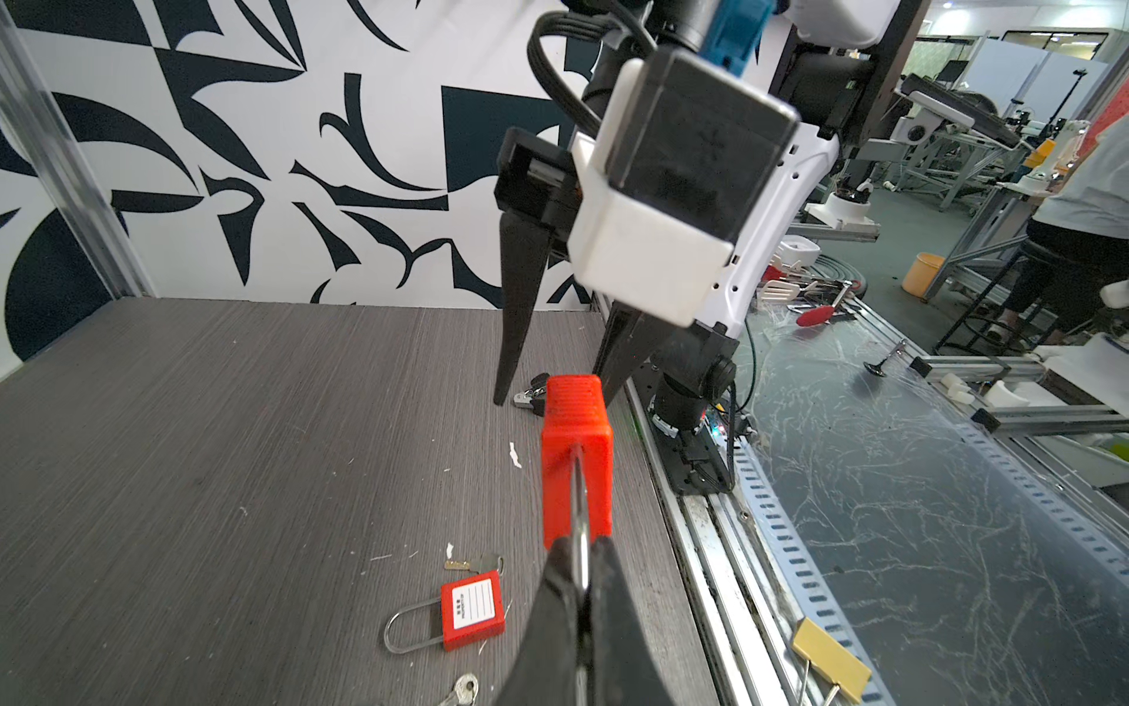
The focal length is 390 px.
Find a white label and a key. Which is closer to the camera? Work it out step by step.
White label: at (472, 599), depth ~ 31.0 cm
Key: at (488, 562), depth ~ 35.2 cm
Compare the depths: 31.0 < 35.2
Answer: white label
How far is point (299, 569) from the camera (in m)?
0.329
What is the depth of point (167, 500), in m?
0.359
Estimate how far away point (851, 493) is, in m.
0.458
